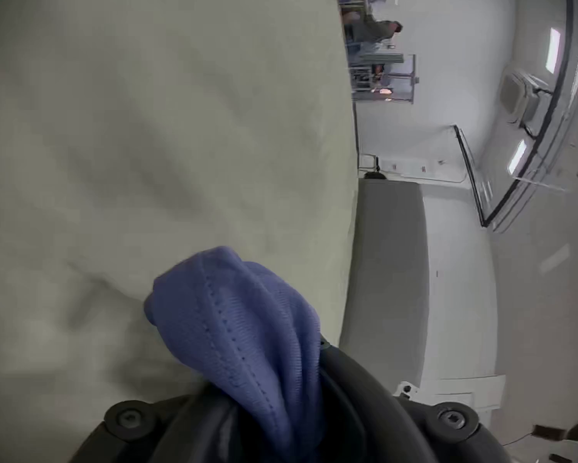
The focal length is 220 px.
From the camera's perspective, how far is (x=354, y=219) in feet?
4.75

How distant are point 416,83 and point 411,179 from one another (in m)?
3.44

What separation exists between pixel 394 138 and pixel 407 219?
715.9cm

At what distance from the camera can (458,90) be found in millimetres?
4531

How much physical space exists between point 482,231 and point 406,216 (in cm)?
662.1

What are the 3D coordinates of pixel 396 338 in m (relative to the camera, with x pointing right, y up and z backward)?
(0.580, -0.577, -1.010)

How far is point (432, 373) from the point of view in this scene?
3.99 m

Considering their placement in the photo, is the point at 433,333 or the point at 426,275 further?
the point at 433,333

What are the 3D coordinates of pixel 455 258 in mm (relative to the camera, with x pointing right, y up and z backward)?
(4846, -775, -5200)

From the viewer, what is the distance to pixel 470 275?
15.807ft

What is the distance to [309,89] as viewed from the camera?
1.307 ft

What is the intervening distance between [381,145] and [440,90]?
3.08 m

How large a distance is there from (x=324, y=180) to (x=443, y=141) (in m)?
8.51

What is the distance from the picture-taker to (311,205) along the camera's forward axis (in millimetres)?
484

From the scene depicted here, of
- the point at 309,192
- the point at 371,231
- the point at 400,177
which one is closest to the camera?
the point at 309,192

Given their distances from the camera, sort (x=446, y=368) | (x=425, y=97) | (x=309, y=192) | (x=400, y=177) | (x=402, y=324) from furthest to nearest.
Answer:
(x=400, y=177) > (x=425, y=97) > (x=446, y=368) > (x=402, y=324) > (x=309, y=192)

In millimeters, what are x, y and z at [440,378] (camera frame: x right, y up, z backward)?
(3816, -3704, -3846)

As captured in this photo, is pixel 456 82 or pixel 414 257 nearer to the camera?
pixel 414 257

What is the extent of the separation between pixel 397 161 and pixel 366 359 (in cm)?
846.8

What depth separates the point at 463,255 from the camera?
16.894 feet

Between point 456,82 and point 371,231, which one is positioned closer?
point 371,231

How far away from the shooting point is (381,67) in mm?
5060

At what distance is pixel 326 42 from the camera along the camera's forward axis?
0.51 meters
